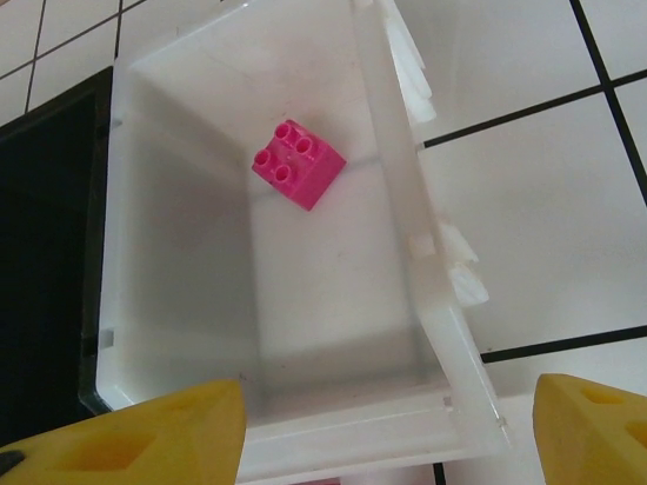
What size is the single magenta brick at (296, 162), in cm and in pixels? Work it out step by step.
Actual size ≈ 3.7 cm
Edges: (269, 142), (328, 186)
Size in pixels = √((328 - 269)² + (186 - 142)²) = 74 px
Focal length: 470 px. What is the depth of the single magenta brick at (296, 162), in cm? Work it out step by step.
Depth = focal length · actual size / size in pixels = 470 · 3.7 / 74 = 23.5 cm
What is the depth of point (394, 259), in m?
0.208
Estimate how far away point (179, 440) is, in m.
0.067
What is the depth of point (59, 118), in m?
0.215
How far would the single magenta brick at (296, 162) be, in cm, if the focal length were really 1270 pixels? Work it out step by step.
Depth = focal length · actual size / size in pixels = 1270 · 3.7 / 74 = 63.5 cm
